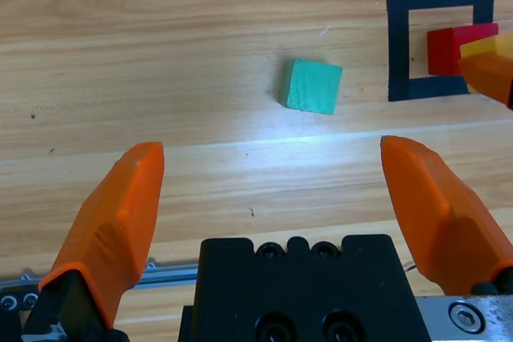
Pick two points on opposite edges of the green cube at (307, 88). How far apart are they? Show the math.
Actual size ≈ 4.2 cm
Opposite edges: (304, 111), (312, 59)
Apparent size = √((312 − 304)² + (111 − 59)²) = 53 px
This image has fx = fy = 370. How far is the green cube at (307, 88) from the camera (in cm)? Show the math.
Depth = focal length × actual size ÷ apparent size = 370 × 4.2 ÷ 53 = 29.3 cm
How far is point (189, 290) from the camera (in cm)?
36.1
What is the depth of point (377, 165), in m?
0.356
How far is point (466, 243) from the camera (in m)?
0.091
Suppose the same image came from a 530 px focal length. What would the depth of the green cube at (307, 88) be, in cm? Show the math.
Depth = focal length × actual size ÷ apparent size = 530 × 4.2 ÷ 53 = 42.0 cm
